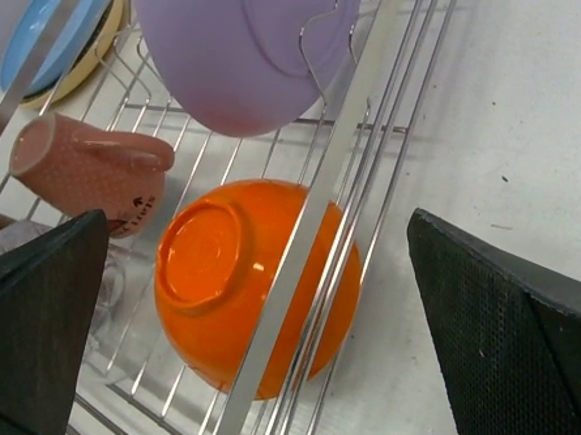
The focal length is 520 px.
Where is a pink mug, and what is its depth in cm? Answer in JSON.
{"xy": [84, 167], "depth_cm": 32.1}
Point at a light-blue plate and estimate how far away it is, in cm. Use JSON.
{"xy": [84, 20], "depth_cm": 52.9}
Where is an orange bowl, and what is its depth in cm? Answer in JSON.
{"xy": [219, 248], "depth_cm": 23.8}
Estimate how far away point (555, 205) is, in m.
0.24
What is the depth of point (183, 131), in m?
0.42
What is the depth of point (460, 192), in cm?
26.9
